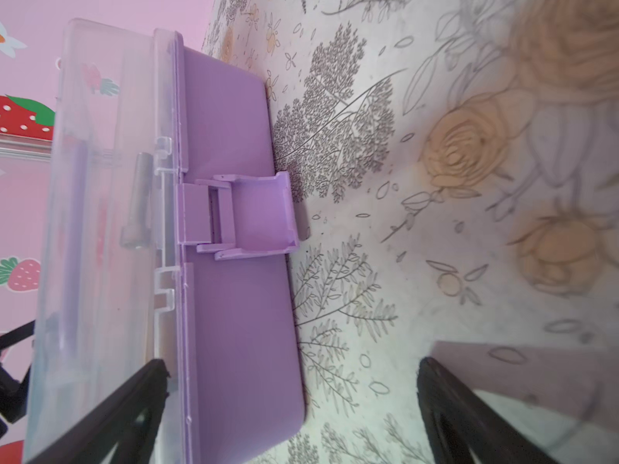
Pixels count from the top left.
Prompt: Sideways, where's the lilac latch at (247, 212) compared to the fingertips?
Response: Roughly 0.026 meters left.

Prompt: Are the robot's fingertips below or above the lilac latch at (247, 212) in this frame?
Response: The robot's fingertips appear below the lilac latch at (247, 212) in the frame.

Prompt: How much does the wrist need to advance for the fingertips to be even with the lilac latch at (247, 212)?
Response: Looks like 0.087 meters.

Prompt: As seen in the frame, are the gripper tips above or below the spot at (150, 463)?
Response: The gripper tips appear above the spot at (150, 463) in the frame.

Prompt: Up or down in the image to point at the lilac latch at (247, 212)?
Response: Move the hand up.

